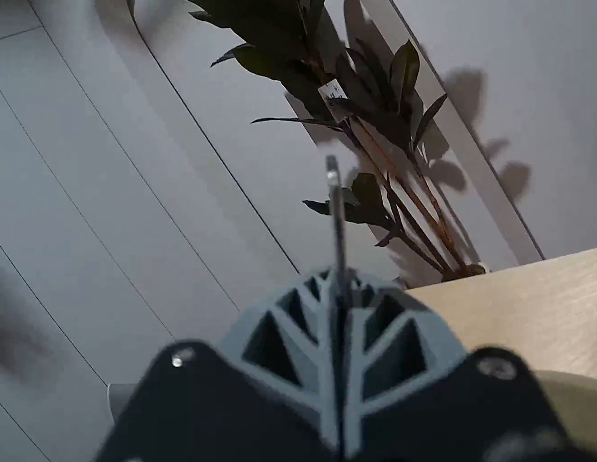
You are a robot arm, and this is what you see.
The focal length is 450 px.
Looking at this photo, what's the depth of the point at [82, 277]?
2.26 m
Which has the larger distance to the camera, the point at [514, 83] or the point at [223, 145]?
The point at [223, 145]
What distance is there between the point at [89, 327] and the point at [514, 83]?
2.17 m
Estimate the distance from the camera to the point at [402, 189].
1.55 m
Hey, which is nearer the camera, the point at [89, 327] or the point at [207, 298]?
The point at [89, 327]
